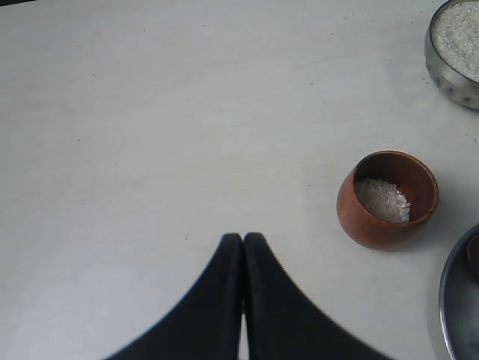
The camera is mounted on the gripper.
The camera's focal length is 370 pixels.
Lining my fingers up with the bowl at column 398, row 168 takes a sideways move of 14.0 cm right.
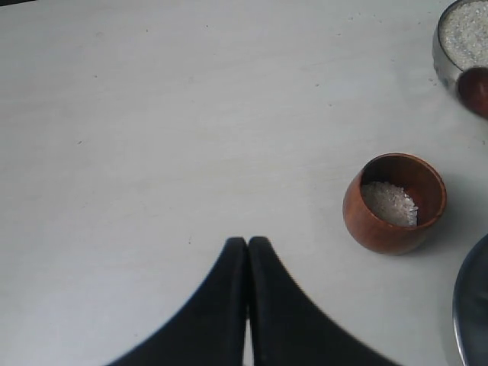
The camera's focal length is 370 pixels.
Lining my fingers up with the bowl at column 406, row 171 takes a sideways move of 14.0 cm right.
